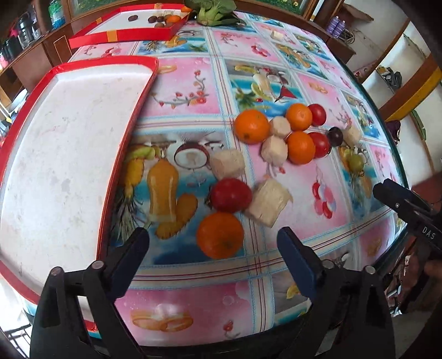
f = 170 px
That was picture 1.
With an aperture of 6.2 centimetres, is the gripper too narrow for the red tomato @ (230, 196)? no
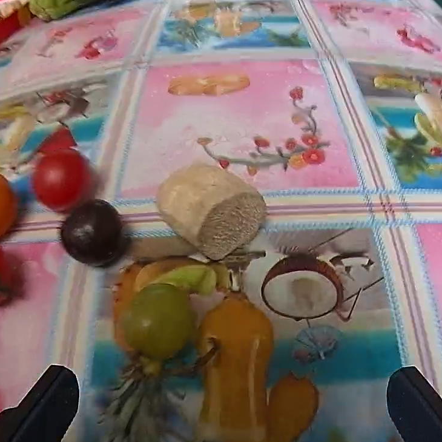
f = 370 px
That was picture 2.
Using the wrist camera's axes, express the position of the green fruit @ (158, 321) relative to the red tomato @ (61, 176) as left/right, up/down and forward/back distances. right by 5.6 centimetres, down by 6.1 centimetres, back by 3.6 centimetres
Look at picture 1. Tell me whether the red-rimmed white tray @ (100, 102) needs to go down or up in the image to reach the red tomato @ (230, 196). down
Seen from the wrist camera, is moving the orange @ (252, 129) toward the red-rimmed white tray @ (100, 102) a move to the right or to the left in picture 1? left
